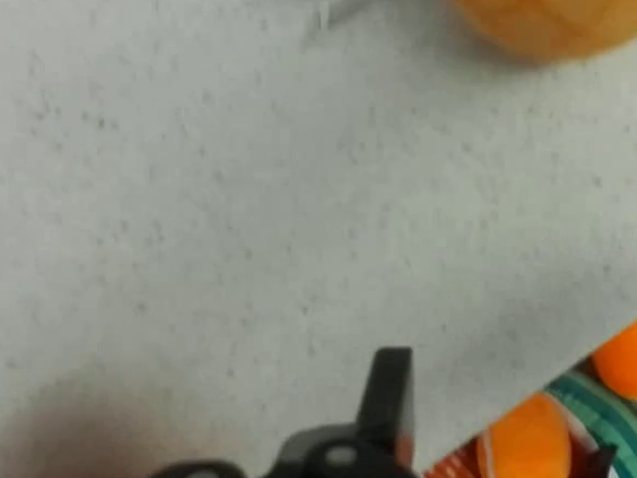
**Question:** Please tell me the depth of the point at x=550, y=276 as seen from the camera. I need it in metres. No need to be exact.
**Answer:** Its depth is about 0.26 m.

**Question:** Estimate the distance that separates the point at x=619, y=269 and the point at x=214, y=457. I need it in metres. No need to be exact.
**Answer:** ~0.16 m

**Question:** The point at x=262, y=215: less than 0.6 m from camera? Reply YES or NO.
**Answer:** YES

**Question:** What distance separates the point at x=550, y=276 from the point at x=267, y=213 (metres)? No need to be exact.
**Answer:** Estimated: 0.10 m.

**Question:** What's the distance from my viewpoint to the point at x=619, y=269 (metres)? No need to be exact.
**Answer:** The point at x=619, y=269 sits about 0.25 m away.

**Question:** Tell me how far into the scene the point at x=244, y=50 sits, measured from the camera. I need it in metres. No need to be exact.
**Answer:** 0.28 m, roughly.

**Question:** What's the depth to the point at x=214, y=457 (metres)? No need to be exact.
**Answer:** I'd estimate 0.29 m.

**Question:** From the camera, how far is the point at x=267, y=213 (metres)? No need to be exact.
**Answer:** Maybe 0.28 m.

